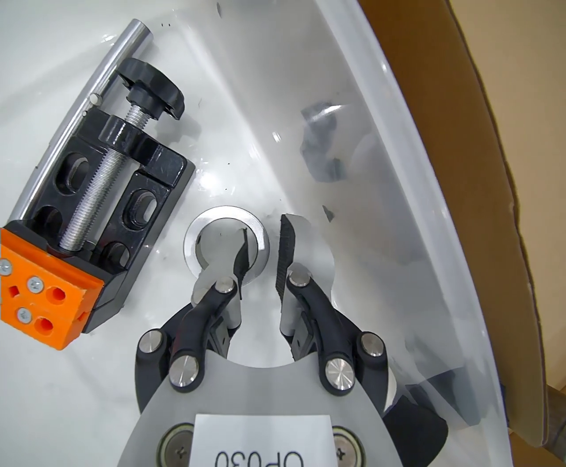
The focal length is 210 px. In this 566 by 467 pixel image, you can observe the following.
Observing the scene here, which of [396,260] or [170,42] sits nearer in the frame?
[396,260]

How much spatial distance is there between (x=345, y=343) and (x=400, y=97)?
0.070 m

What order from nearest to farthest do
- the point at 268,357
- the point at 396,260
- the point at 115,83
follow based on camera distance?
1. the point at 396,260
2. the point at 115,83
3. the point at 268,357

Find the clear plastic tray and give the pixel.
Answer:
(398, 199)

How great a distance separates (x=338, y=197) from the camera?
0.290ft

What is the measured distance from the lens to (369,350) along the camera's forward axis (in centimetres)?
6.7

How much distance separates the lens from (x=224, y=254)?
4.13 inches

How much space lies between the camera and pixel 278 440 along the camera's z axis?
0.046m

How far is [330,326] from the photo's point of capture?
71 millimetres

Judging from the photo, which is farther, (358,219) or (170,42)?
(170,42)

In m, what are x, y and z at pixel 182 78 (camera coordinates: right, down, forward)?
(-0.053, -0.091, 0.128)

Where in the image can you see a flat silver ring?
(190, 248)

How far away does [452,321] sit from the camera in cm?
5.9

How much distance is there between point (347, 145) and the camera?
0.065 m

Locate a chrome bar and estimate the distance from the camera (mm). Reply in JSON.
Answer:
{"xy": [115, 57], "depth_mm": 113}

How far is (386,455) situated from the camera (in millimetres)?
44

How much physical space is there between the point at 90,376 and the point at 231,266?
13.6 centimetres

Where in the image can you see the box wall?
(487, 176)

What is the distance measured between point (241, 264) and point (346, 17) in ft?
0.323

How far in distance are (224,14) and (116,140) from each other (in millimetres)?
78

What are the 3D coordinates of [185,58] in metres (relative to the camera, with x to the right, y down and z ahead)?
(-0.052, -0.104, 0.127)
